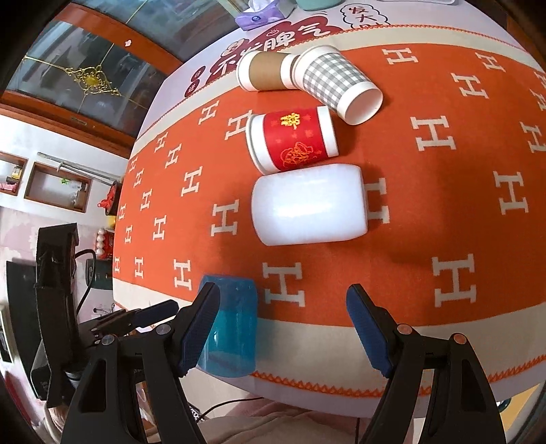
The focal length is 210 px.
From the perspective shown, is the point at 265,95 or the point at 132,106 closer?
the point at 265,95

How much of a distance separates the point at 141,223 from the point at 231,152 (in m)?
0.284

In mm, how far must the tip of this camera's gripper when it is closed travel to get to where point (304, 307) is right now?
86

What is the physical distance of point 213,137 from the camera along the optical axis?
31.5cm

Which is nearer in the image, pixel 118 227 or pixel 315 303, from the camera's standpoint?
pixel 315 303

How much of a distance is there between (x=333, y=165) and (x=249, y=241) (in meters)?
0.134

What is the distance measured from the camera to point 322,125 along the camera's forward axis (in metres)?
0.166

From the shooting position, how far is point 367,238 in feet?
0.608

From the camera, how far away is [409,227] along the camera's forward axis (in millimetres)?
168

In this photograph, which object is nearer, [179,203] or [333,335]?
[333,335]

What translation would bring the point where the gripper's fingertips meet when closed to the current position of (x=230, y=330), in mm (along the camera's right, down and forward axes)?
(-48, 50, 43)

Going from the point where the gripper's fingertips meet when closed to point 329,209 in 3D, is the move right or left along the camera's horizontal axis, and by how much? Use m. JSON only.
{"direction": "right", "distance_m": 0.034}

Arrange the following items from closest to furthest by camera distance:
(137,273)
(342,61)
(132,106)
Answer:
(342,61), (137,273), (132,106)

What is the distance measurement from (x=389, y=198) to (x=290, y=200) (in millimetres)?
97

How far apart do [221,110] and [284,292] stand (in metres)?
0.326

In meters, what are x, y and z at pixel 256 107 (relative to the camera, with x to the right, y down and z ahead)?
(-0.040, -0.199, 0.280)

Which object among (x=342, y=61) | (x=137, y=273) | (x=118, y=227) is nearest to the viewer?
(x=342, y=61)

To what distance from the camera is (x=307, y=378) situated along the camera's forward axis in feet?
0.616

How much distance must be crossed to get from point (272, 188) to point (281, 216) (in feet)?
0.083

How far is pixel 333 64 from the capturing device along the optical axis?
6.16 inches

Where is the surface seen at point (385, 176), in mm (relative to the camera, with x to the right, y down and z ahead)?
(102, -58, 184)

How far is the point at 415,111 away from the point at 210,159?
0.299 m

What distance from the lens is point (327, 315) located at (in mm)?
192

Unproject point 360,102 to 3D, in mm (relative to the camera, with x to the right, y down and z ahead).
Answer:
(78, -131, 167)

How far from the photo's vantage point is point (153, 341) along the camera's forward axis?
66mm

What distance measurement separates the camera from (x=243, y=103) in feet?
0.972

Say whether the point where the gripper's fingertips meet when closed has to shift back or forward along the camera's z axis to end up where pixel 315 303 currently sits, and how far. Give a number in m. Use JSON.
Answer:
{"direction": "forward", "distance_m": 0.070}
